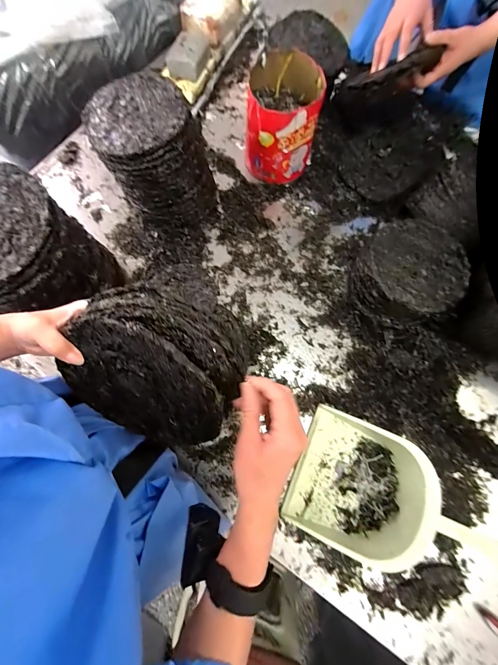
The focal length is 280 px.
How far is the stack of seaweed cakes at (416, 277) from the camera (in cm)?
60.7
